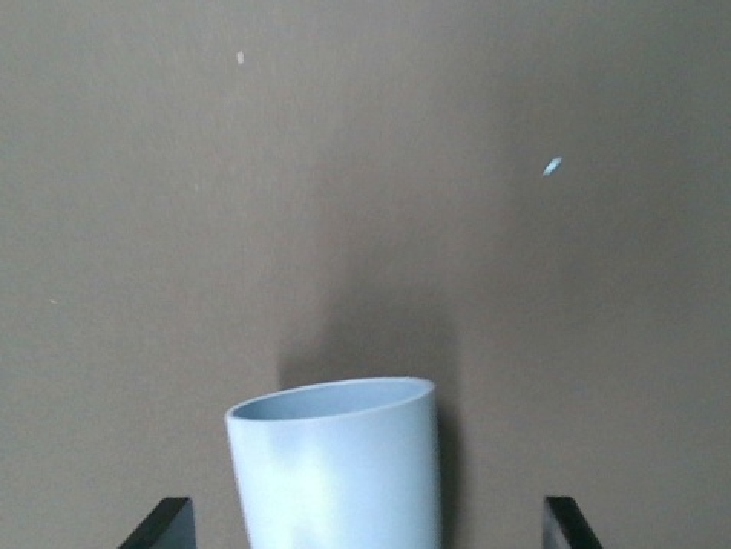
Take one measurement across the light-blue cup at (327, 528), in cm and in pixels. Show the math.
Physical span ≈ 7.3 cm
Edge pixels: (246, 533), (439, 523)
Span in the image = √((439 − 246)² + (533 − 523)²) = 193 px
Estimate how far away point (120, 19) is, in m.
0.28
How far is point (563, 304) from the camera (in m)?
0.27
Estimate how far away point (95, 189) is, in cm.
27.4
